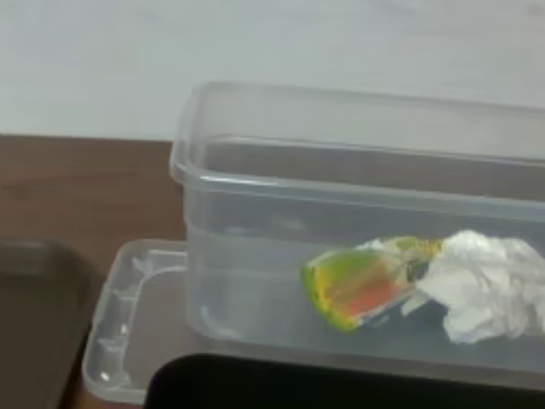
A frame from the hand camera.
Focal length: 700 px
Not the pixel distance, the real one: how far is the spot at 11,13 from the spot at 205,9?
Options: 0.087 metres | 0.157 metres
0.157 metres
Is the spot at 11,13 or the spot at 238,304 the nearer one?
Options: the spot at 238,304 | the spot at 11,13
the spot at 238,304
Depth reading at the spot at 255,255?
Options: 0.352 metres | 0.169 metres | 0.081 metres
0.352 metres
